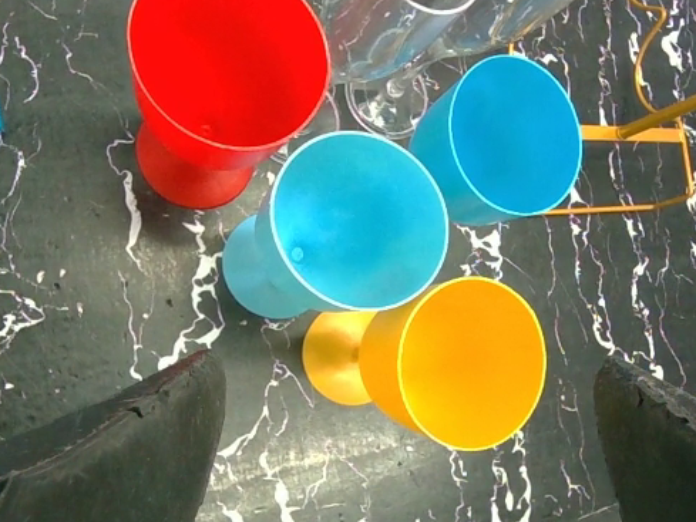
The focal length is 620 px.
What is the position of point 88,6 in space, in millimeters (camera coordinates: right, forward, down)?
(-162, 414, -161)

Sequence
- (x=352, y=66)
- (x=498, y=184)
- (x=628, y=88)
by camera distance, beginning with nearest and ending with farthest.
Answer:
(x=352, y=66) → (x=498, y=184) → (x=628, y=88)

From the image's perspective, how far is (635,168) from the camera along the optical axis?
0.56m

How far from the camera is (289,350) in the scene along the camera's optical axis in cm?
42.8

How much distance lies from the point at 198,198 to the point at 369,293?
159 millimetres

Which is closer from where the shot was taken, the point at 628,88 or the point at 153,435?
the point at 153,435

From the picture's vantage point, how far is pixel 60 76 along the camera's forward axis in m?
0.40

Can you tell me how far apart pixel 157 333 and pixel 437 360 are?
0.586 feet

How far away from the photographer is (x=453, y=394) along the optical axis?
0.34 meters

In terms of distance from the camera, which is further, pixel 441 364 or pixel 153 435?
pixel 441 364

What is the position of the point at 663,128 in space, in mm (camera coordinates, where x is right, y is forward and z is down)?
(277, 515, -117)

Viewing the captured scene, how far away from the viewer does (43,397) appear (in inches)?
14.85

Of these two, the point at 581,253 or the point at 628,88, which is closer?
the point at 581,253

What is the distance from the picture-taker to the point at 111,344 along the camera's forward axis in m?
0.39

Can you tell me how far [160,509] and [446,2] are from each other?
0.24 meters

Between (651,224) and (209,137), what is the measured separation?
40.6 centimetres

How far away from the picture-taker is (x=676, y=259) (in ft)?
1.84

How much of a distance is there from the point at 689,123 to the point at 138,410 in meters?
0.64

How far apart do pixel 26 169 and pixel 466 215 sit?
0.26 meters

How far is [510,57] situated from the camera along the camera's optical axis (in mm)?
318

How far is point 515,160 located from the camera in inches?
14.32

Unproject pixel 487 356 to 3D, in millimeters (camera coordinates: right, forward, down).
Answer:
(77, 328, 52)

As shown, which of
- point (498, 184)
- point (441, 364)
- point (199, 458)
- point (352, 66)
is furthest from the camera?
point (498, 184)
